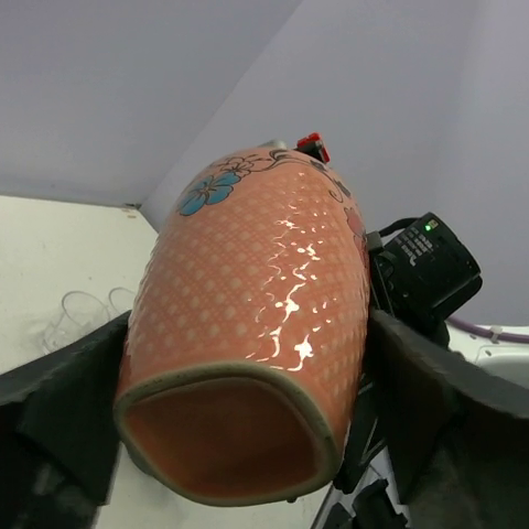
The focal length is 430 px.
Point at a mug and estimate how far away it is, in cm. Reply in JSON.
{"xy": [240, 371], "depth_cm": 8.8}
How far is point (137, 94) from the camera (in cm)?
78.0
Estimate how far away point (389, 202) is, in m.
0.86
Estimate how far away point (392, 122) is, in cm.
85.0
